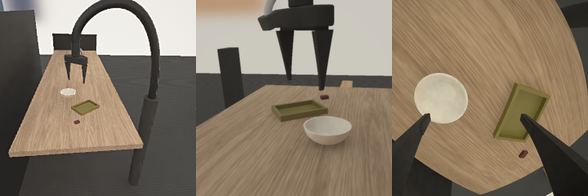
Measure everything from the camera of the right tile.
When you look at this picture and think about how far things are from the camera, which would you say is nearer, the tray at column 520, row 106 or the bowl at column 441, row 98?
The bowl, it seems.
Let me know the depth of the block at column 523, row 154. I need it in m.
Roughly 0.328 m from the viewpoint.
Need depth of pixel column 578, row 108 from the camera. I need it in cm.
It's about 32.1 cm away.
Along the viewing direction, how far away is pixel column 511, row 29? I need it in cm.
Maybe 20.4 cm.
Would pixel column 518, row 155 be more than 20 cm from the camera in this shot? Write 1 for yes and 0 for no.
1
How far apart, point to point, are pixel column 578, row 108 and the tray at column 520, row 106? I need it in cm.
Close to 22.4 cm.
